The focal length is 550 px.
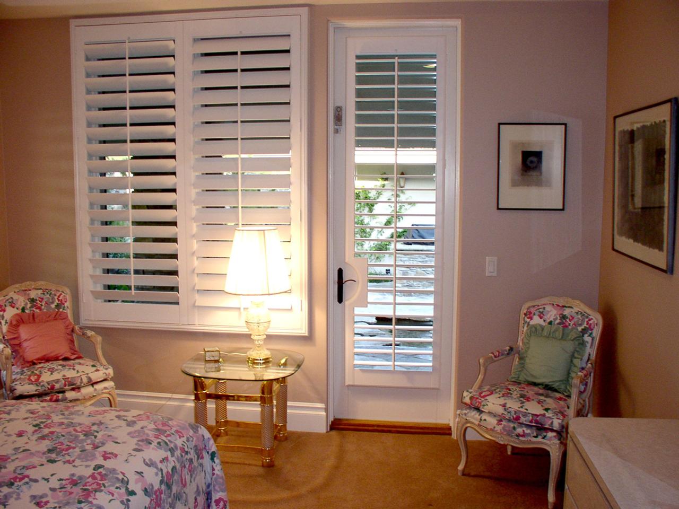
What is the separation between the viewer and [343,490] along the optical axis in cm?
284

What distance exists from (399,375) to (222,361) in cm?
113

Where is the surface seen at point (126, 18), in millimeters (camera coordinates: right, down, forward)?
(-1352, -1500, 3502)

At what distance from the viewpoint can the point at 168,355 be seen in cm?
369

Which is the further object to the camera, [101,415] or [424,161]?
[424,161]

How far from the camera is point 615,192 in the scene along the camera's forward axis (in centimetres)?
302

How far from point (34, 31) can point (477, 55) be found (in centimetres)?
286

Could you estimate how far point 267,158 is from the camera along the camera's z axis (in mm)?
3418

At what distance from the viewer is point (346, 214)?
3.53 metres

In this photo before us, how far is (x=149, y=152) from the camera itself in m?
3.51

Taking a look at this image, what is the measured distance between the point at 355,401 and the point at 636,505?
91.7 inches

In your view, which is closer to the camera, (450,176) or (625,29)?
(625,29)

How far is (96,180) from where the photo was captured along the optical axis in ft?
11.8

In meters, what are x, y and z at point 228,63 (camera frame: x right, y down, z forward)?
(-0.69, -1.18, 3.41)

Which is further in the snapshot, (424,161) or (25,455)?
(424,161)

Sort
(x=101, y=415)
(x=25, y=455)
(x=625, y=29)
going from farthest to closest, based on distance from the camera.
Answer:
(x=625, y=29)
(x=101, y=415)
(x=25, y=455)

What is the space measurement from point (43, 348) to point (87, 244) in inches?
28.9

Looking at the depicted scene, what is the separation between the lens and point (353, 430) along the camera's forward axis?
11.6 ft

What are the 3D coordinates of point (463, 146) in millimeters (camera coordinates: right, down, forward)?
(746, -650, 3322)

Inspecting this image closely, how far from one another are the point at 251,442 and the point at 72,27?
113 inches

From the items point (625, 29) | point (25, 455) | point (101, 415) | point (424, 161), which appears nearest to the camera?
point (25, 455)

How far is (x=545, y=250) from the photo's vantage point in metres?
3.33

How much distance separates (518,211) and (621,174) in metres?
0.61
